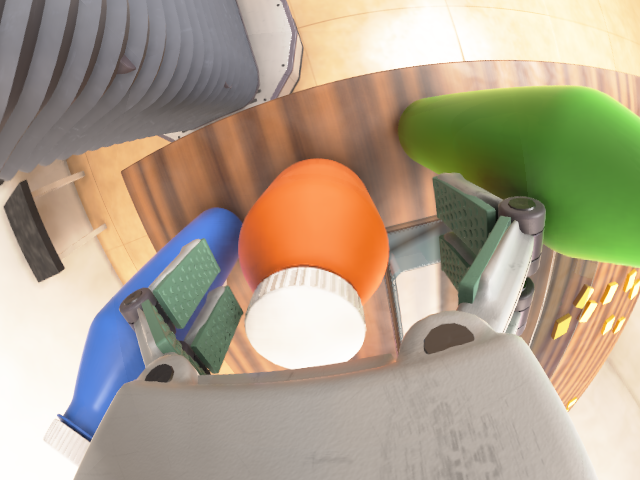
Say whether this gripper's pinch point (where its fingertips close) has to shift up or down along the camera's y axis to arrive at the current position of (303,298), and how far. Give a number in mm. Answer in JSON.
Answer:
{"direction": "down", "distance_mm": 18}

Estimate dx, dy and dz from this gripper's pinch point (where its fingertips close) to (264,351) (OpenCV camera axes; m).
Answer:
(-0.031, 0.050, -0.003)

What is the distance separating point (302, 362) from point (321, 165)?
0.15 m

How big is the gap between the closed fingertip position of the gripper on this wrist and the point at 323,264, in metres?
0.005

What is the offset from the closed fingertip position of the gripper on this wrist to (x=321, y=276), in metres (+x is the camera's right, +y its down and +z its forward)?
(-0.002, 0.009, -0.011)

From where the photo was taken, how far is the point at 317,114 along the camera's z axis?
0.24 metres

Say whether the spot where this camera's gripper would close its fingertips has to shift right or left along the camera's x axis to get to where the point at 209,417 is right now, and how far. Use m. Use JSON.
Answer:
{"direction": "left", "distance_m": 0.020}

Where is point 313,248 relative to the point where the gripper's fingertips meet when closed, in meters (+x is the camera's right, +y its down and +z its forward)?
(-0.006, -0.003, 0.006)

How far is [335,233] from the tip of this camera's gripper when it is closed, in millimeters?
18

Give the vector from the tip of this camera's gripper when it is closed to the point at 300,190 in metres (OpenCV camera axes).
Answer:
(-0.015, -0.037, 0.030)

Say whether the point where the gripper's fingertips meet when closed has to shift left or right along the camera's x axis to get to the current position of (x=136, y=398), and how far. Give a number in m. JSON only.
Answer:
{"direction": "left", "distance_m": 0.039}

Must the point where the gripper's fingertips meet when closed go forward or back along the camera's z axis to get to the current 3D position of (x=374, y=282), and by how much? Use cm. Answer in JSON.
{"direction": "forward", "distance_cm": 3.4}

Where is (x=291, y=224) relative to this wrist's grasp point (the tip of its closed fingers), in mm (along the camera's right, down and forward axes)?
(-18, -15, 16)

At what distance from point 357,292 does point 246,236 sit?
0.08 metres

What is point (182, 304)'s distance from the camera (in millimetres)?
97

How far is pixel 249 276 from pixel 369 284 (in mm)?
72

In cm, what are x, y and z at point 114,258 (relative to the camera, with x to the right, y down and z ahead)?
(-118.7, 10.7, 122.1)

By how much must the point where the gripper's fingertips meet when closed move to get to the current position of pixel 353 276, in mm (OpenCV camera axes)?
(15, 12, 9)

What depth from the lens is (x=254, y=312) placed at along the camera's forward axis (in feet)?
0.38

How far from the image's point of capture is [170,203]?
282 mm
